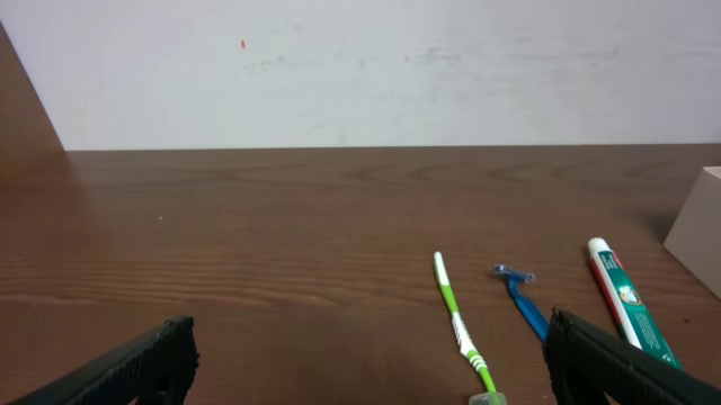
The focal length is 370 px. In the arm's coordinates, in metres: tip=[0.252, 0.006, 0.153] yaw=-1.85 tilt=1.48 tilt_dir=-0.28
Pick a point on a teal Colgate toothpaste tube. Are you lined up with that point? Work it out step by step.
Teal Colgate toothpaste tube: pixel (642, 333)
Where the gripper would land, going straight down: below the picture
Offset right in the picture ≈ 0.209 m
Offset up in the picture ≈ 0.118 m
Picture right, in the arm's axes = (cos(yaw), sin(yaw)) = (cos(-1.85), sin(-1.85)) = (-0.276, -0.961)
Picture up, in the arm's axes = (-sin(yaw), cos(yaw)) = (0.961, -0.276)
Move = offset right × picture right + offset up × picture up = 0.209 × (-0.276, -0.961) + 0.118 × (0.961, -0.276) = (0.056, -0.233) m
Target = tip + move = (0.252, 0.006) + (0.056, -0.233) = (0.308, -0.227) m
Distance to move = √(0.056² + (-0.233)²) = 0.240 m
Lined up (within 0.02 m)? 0.240 ≥ 0.02, so no
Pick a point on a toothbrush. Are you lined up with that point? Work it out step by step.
Toothbrush: pixel (469, 352)
Where the gripper would land, going straight down: below the picture
Offset right in the picture ≈ 0.078 m
Offset up in the picture ≈ 0.109 m
Picture right, in the arm's axes = (cos(yaw), sin(yaw)) = (cos(-1.85), sin(-1.85)) = (-0.276, -0.961)
Picture up, in the arm's axes = (-sin(yaw), cos(yaw)) = (0.961, -0.276)
Move = offset right × picture right + offset up × picture up = 0.078 × (-0.276, -0.961) + 0.109 × (0.961, -0.276) = (0.083, -0.105) m
Target = tip + move = (0.252, 0.006) + (0.083, -0.105) = (0.335, -0.099) m
Distance to move = √(0.083² + (-0.105)²) = 0.134 m
Lined up (within 0.02 m)? 0.134 ≥ 0.02, so no
